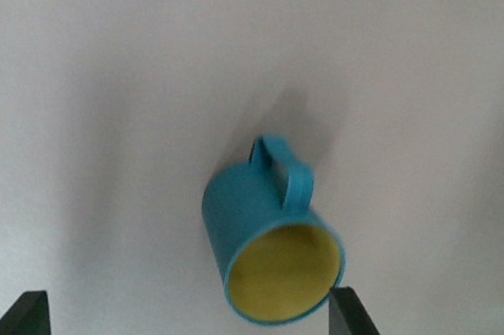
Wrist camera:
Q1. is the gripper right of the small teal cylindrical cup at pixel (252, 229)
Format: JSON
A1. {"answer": false}

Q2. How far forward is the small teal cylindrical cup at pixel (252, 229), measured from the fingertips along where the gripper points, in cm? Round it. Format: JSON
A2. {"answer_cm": 12}

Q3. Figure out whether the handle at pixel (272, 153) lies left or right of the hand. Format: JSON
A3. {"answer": "right"}

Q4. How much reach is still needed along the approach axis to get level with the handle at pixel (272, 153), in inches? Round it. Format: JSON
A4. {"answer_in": 6}

